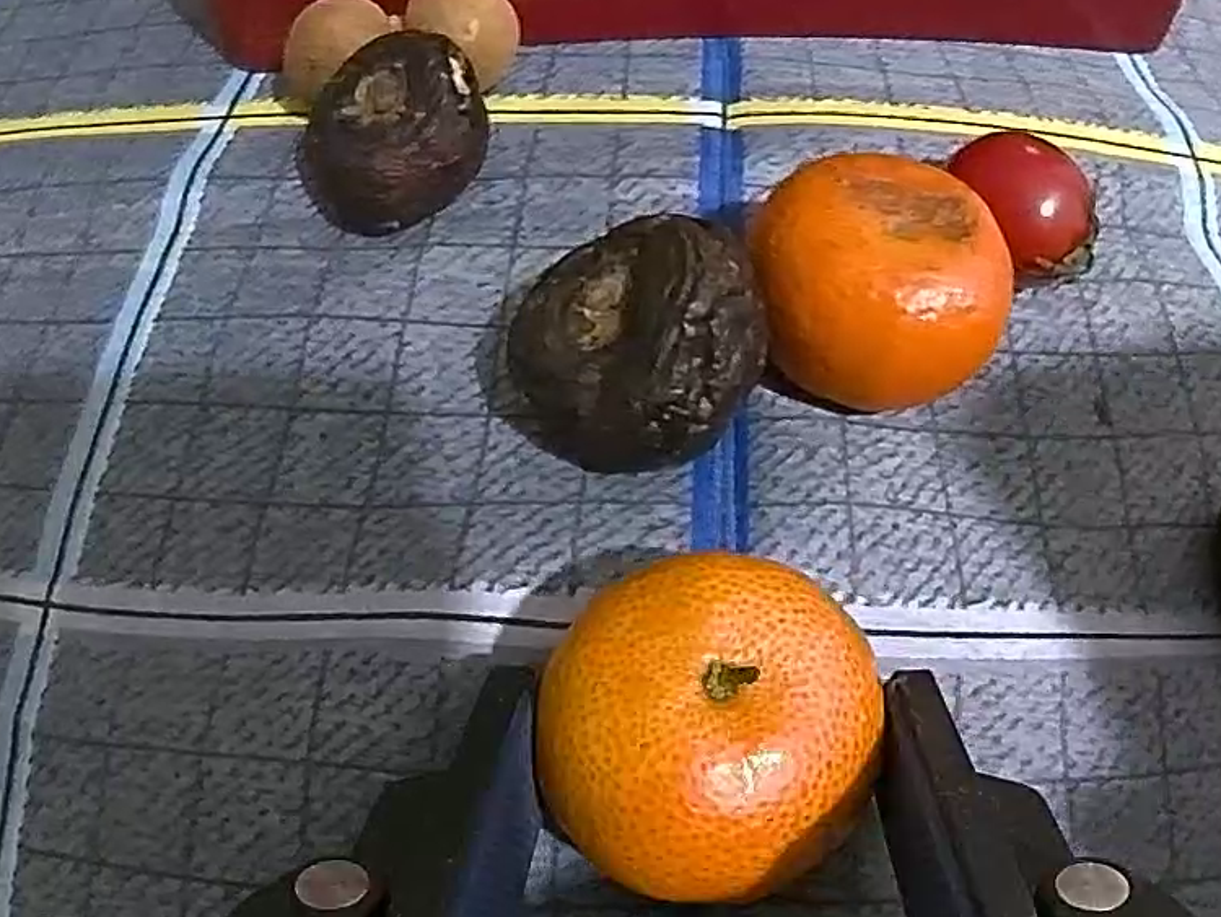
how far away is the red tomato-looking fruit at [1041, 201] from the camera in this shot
The red tomato-looking fruit at [1041, 201] sits about 15.9 centimetres away.

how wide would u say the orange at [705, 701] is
roughly 3.8 centimetres

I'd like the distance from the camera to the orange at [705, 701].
It's about 10.1 centimetres away.

